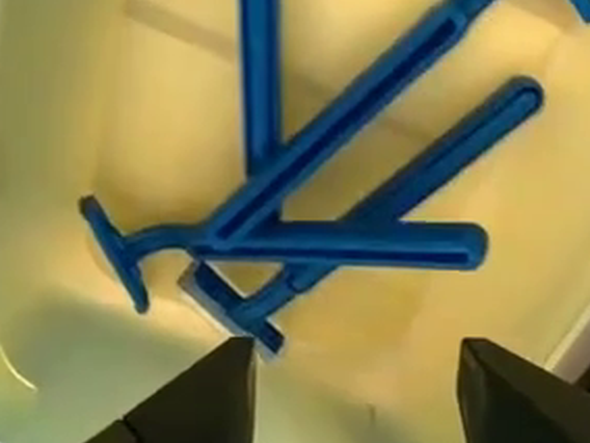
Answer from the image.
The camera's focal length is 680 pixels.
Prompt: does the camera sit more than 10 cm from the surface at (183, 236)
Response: yes

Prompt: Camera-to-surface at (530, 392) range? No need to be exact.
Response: 8 cm

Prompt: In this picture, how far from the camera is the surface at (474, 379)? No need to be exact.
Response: 10 cm

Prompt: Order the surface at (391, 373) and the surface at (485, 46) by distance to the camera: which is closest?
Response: the surface at (485, 46)

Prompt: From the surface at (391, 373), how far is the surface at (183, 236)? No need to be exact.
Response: 9 cm

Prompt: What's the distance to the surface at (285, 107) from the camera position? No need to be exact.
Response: 19 cm

